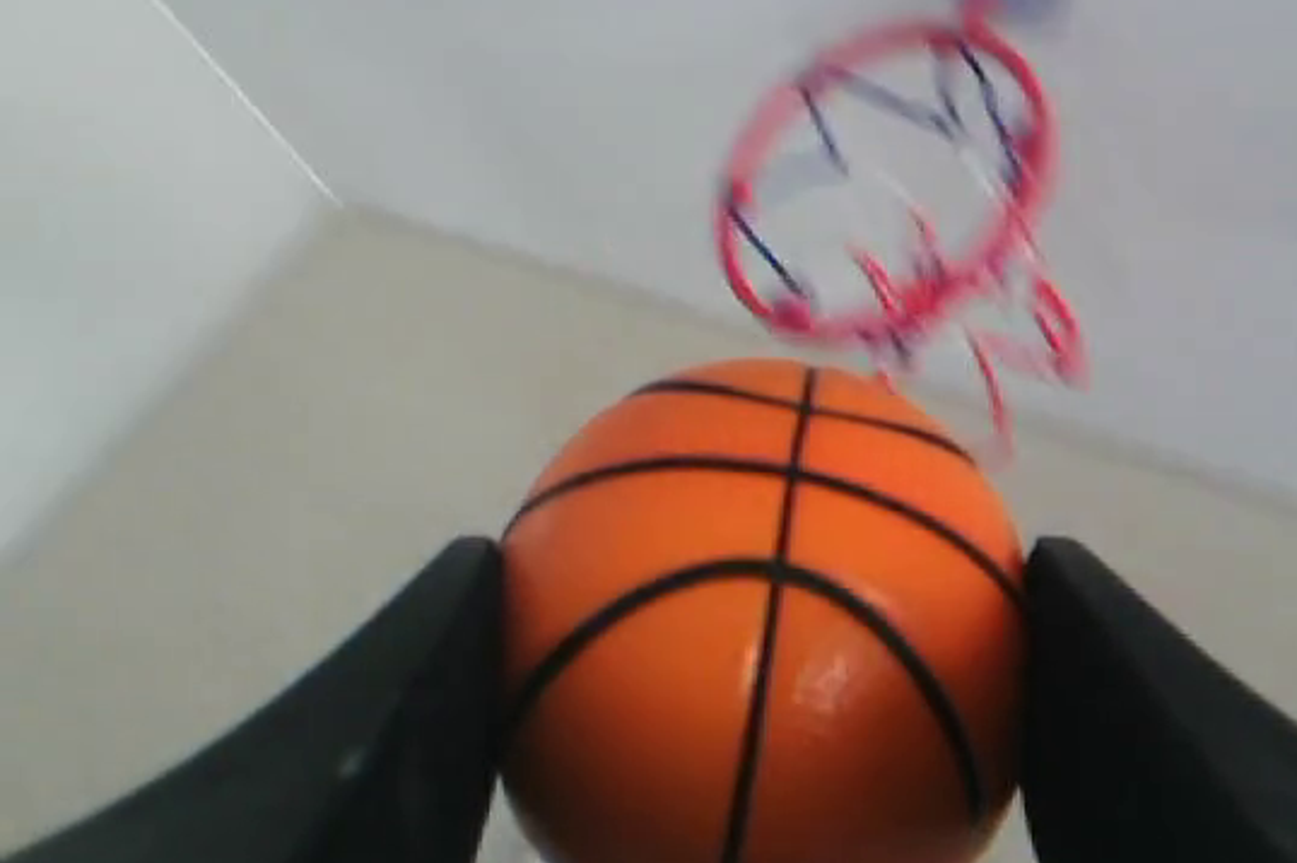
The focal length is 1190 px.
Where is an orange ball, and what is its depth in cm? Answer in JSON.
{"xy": [763, 574], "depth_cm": 9.9}
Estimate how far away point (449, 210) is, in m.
0.823
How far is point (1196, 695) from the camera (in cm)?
8.7
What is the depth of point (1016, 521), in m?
0.503
